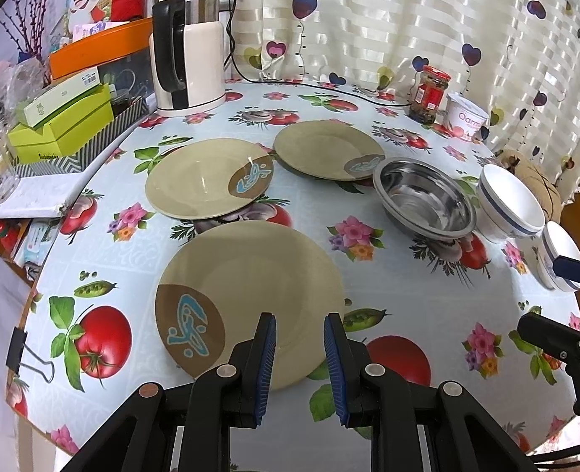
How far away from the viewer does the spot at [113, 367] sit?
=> Approximately 15.1 centimeters.
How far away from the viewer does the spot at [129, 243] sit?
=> Approximately 22.9 centimeters.
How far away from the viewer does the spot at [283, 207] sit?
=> Approximately 27.1 centimeters.
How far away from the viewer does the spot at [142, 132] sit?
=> Approximately 37.8 centimeters.
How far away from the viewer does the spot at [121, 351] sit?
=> Approximately 16.2 centimeters.
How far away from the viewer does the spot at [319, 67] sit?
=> Approximately 54.3 centimeters.
